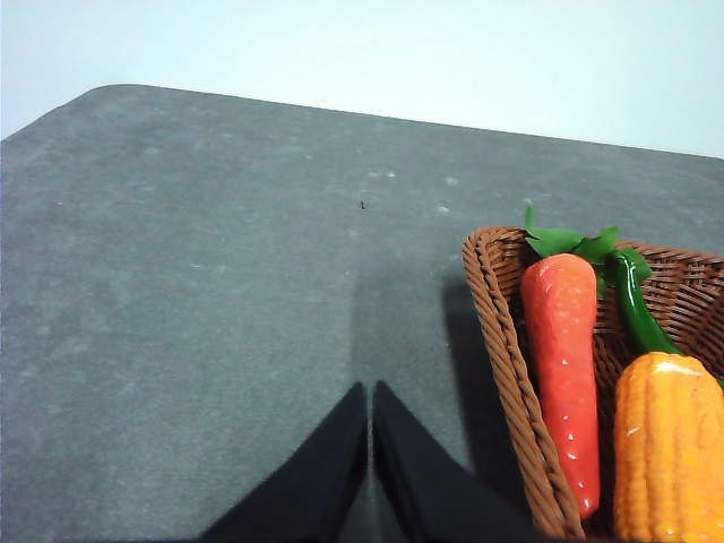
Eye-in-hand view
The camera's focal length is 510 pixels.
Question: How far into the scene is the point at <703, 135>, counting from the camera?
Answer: About 29.3 inches

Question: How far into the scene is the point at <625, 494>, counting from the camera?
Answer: About 7.9 inches

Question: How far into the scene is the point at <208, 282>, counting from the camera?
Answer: About 13.8 inches

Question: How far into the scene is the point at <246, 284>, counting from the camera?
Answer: About 13.9 inches

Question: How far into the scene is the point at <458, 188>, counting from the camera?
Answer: About 21.4 inches

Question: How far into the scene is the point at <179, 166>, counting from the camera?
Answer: About 19.5 inches

